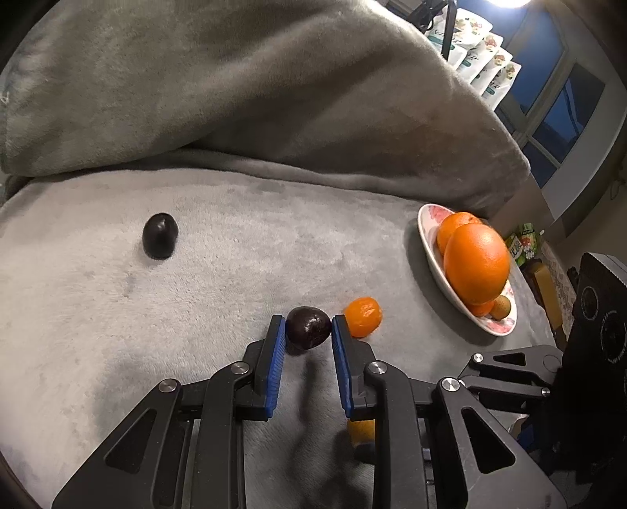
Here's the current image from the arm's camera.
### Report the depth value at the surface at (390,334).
16.0 centimetres

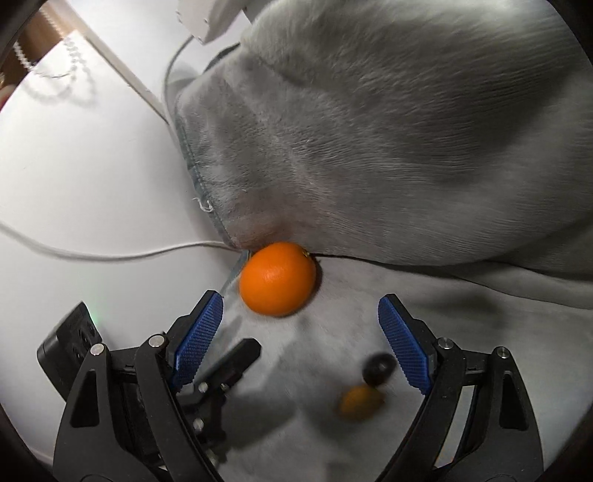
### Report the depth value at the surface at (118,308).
18.4 centimetres

